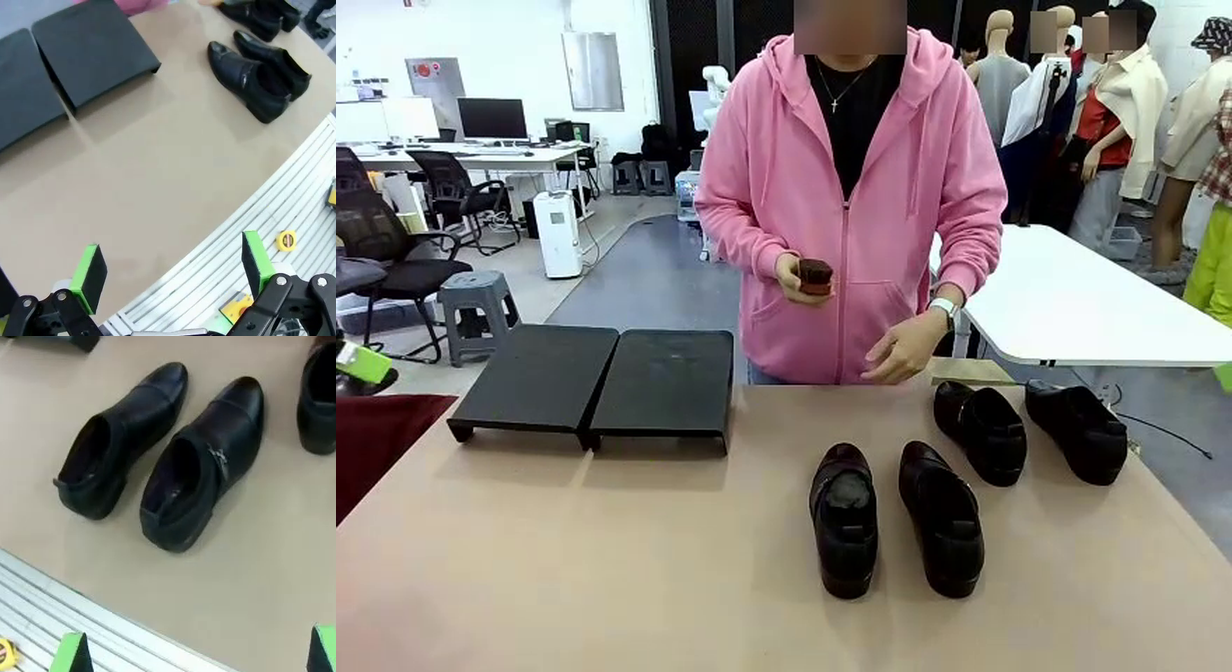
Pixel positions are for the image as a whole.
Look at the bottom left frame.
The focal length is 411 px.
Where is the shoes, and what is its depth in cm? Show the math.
Location: (205, 462)
Endpoints: (173, 438), (234, 483)
Size in pixels = √((234 - 173)² + (483 - 438)²) = 76 px
True size ≈ 9.5 cm
Depth = focal length · true size / size in pixels = 411 · 9.5 / 76 = 51.4 cm
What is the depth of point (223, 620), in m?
0.500
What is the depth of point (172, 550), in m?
0.508
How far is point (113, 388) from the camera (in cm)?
64.9
